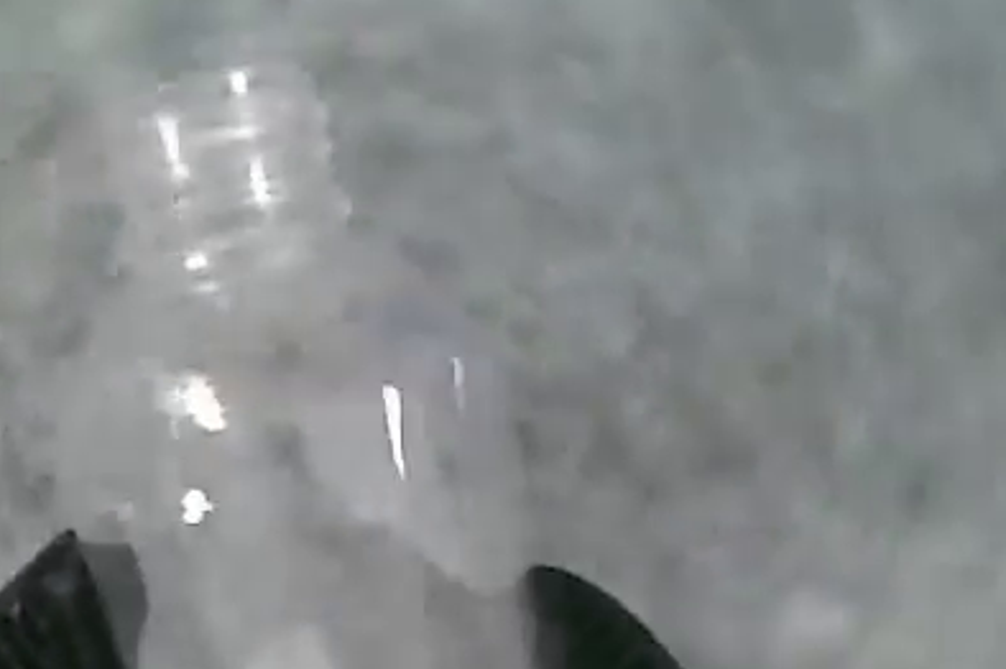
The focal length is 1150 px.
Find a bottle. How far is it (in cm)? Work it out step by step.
Location: (310, 481)
Opposite edges: (132, 544), (525, 529)
Size in pixels = sqrt((525 - 132)**2 + (544 - 529)**2) = 393 px
True size ~ 4.7 cm
Depth = focal length * true size / size in pixels = 1150 * 4.7 / 393 = 13.8 cm
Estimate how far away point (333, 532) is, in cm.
13.5
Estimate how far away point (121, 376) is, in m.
0.13
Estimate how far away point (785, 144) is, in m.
0.11
